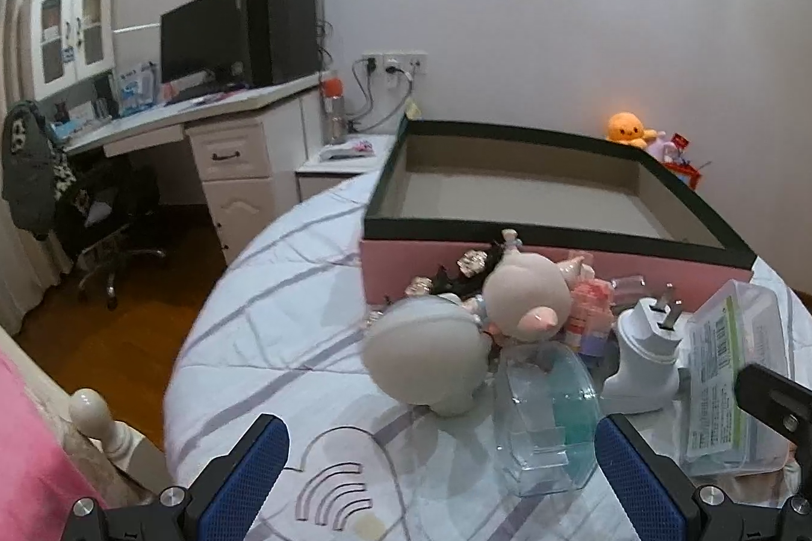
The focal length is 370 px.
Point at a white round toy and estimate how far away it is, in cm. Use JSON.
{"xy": [425, 352], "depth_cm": 13.7}
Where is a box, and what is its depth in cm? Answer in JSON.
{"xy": [455, 184], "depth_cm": 35.9}
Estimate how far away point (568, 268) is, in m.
0.175
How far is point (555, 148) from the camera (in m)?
0.379
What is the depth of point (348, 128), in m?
1.344
